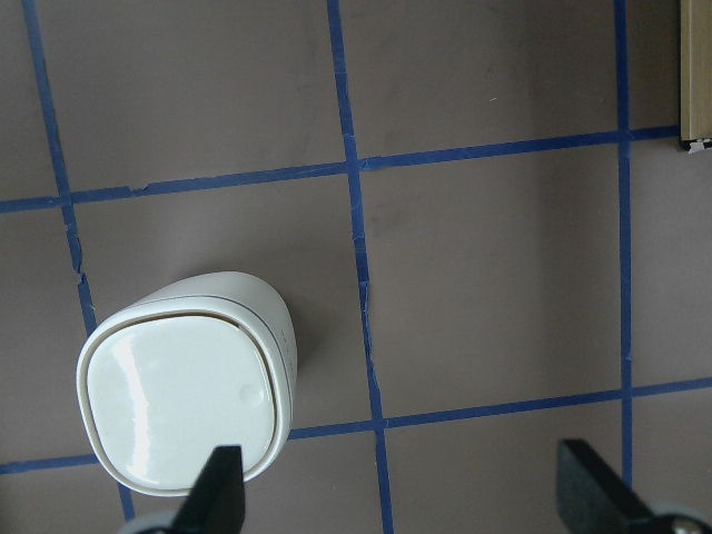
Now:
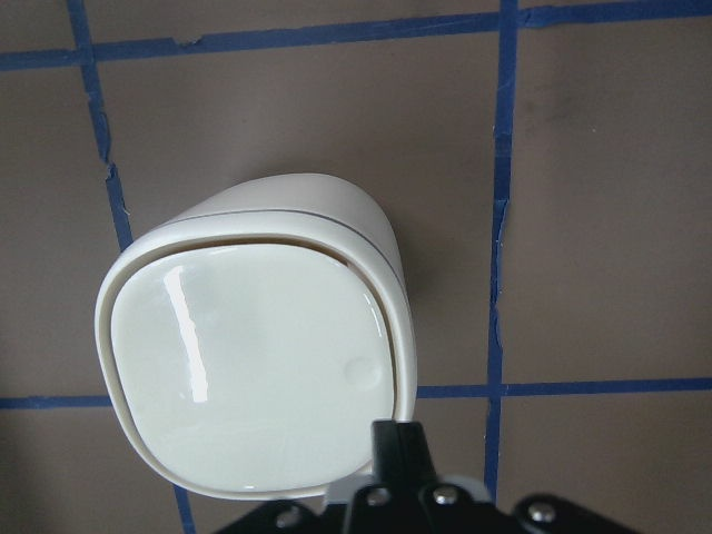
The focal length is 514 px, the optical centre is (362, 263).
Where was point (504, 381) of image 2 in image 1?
[384, 416]
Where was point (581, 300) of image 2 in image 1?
[430, 349]
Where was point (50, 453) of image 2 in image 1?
[22, 512]
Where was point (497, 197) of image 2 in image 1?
[361, 280]
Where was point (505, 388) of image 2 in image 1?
[386, 422]
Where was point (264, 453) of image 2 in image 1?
[190, 459]
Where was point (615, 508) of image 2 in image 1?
[486, 516]
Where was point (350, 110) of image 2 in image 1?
[253, 227]
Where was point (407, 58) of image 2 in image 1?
[289, 192]
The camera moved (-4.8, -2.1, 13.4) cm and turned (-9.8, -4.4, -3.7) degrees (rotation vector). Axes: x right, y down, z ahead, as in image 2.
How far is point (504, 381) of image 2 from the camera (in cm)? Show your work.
Same point in image 1: (384, 416)
Lens distortion: small
With the camera's turn undone = (384, 416) rotated by (9.8, 4.4, 3.7) degrees = (415, 327)
Shift in x = 415 - 504 = -89 px
Pixels from centre = 415 - 362 = 53 px
Depth = (focal length * move right - pixels from centre * move ahead) / shift = (514 * (-4.8) - 53 * 13.4) / (-89) = (-2467.2 - 710.2) / (-89) = -3177.4 / (-89) = 35.7 cm
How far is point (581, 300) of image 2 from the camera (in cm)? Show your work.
Same point in image 1: (430, 349)
Lens distortion: small
With the camera's turn undone = (430, 349) rotated by (9.8, 4.4, 3.7) degrees = (467, 266)
Shift in x = 467 - 581 = -114 px
Pixels from centre = 467 - 362 = 105 px
Depth = (focal length * move right - pixels from centre * move ahead) / shift = (514 * (-4.8) - 105 * 13.4) / (-114) = (-2467.2 - 1407) / (-114) = -3874.2 / (-114) = 34.0 cm
